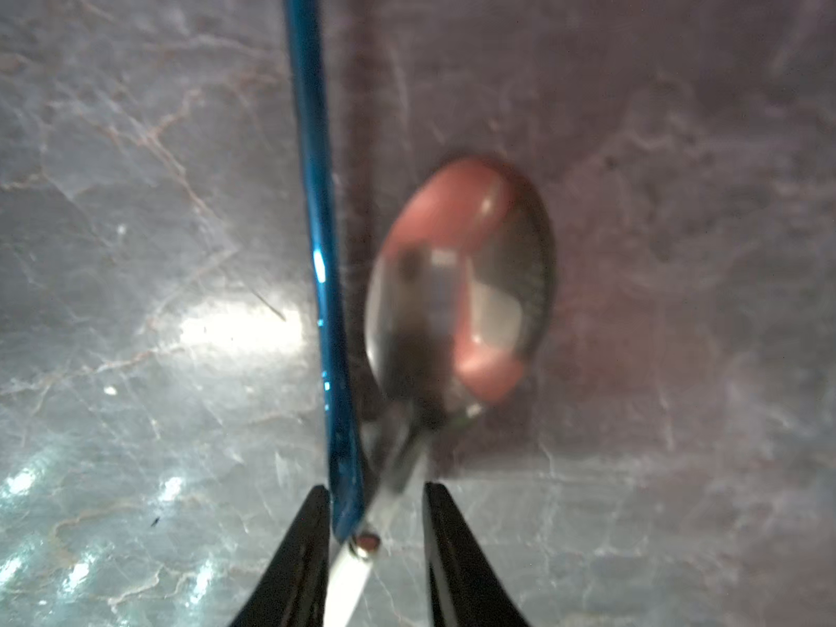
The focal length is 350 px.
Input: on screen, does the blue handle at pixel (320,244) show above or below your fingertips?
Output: Above.
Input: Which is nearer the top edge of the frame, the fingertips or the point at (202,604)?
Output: The fingertips.
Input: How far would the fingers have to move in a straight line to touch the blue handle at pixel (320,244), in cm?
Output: Around 6.8 cm.
